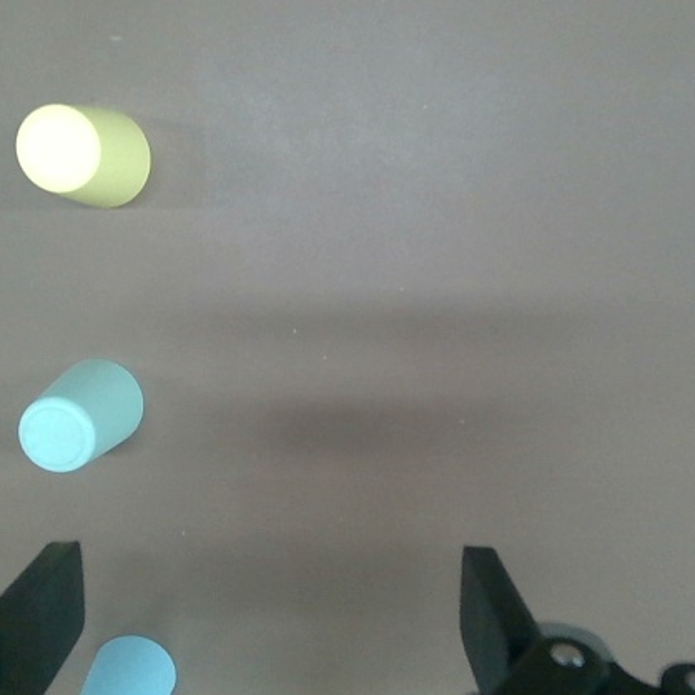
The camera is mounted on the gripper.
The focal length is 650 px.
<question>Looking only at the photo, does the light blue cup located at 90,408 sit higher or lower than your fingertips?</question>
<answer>higher</answer>
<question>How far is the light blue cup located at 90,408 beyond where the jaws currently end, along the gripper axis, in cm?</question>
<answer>29.4 cm</answer>
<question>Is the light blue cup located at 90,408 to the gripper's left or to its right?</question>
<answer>left</answer>
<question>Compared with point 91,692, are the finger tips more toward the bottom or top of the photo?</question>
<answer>top</answer>
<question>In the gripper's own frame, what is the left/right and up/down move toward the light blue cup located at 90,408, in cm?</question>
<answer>15.1 cm to the left, 3.2 cm down</answer>
